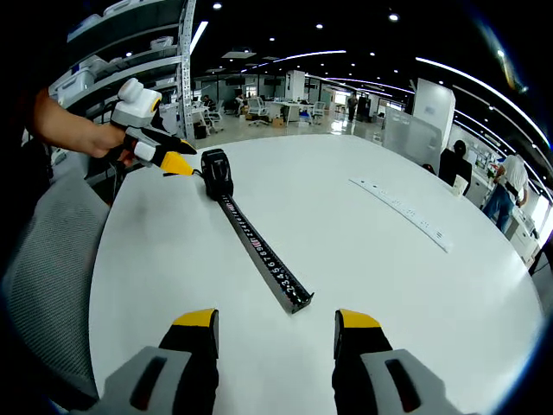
the spot at (396, 221) z-depth = 284 mm
depth to the hook at (298, 303) = 162 mm
depth to the spot at (125, 240) = 215 mm
